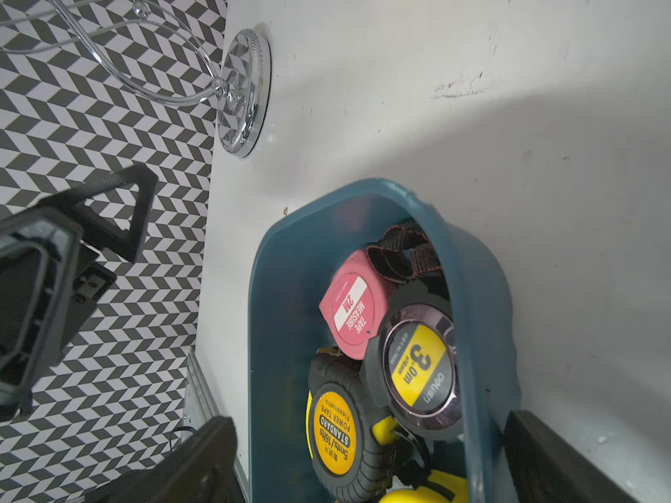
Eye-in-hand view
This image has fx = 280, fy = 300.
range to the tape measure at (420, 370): 12.1 cm
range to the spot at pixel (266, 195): 33.7 cm
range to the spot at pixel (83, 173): 46.6 cm
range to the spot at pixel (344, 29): 23.8 cm
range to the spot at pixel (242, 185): 40.8 cm
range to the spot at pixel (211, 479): 8.1 cm
